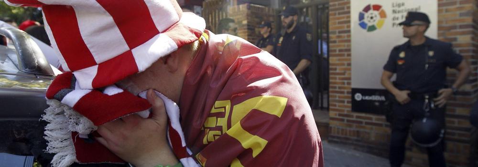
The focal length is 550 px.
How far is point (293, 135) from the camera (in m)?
2.36
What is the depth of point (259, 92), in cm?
239.1
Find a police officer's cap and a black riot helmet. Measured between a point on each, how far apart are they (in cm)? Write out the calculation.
Police officer's cap: at (415, 18), depth ≈ 484.7 cm
Black riot helmet: at (427, 132), depth ≈ 465.1 cm
Offset in the image plane ≈ 98.6 cm
Depth offset = 484.7 − 465.1 = 19.6 cm
Straight-line distance = √(offset in the image plane² + depth offset²) = √(98.6² + 19.6²) = 100.5 cm
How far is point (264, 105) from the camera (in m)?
2.38
